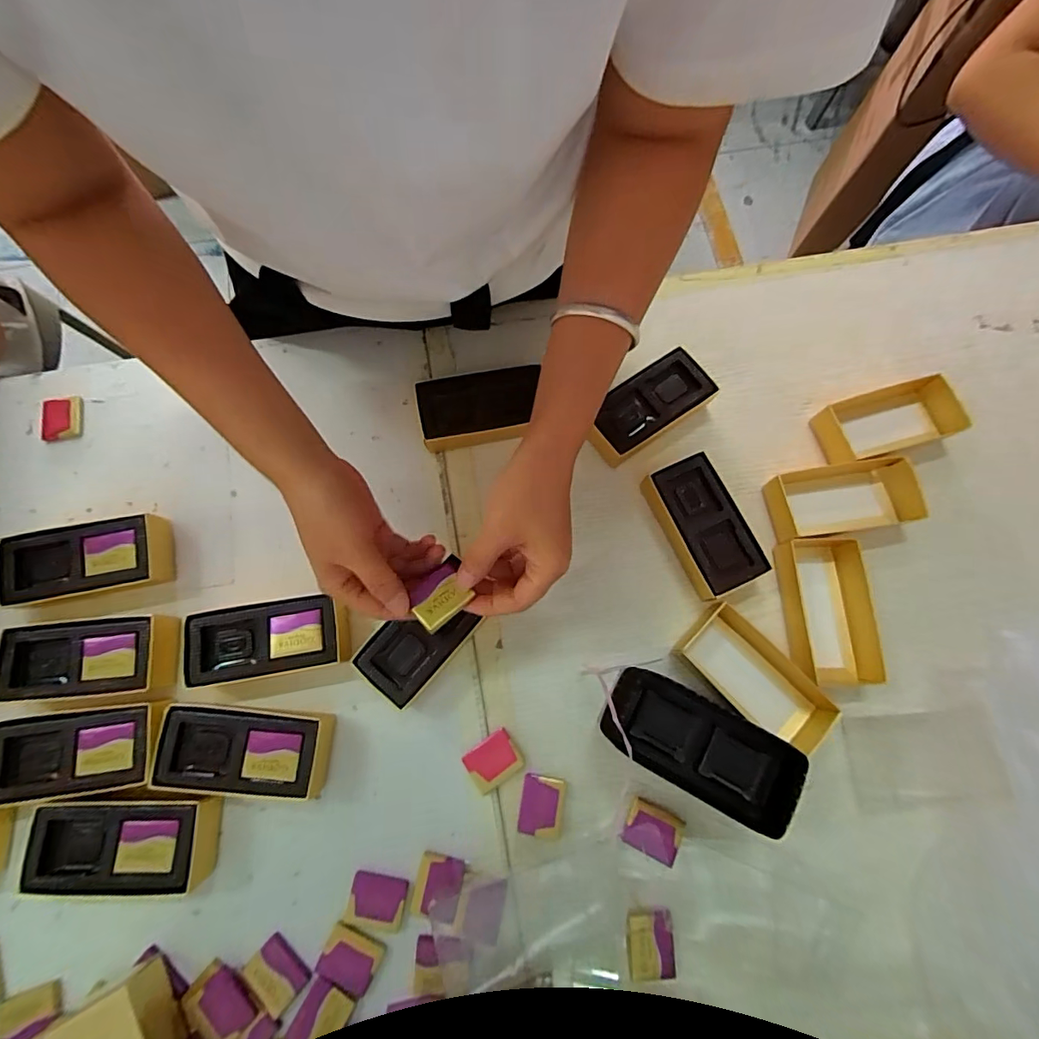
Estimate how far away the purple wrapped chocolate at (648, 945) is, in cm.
33.8
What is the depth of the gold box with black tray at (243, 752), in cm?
36.2
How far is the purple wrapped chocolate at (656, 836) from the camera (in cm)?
35.2
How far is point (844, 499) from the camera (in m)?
0.40
